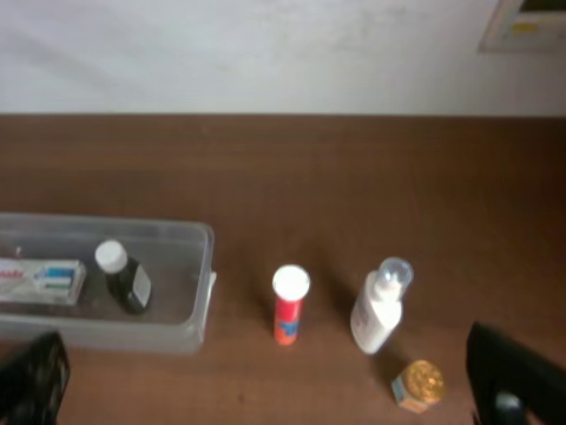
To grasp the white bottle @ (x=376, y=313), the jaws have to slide right.
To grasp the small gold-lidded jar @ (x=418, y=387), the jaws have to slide right.
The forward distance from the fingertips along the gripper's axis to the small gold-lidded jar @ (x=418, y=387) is 7.9 inches.
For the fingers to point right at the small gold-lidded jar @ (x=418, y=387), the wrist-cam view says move down.
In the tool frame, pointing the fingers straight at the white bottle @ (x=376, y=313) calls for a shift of 4.9 inches right and 7.1 inches down.
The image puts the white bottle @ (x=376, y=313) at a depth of 15.0 inches.
